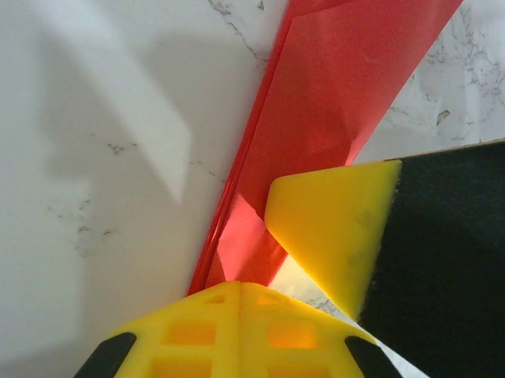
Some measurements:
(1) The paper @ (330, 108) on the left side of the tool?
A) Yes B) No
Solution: B) No
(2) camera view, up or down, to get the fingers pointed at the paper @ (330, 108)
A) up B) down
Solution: A) up
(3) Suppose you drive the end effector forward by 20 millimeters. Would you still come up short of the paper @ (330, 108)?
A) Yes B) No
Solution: A) Yes
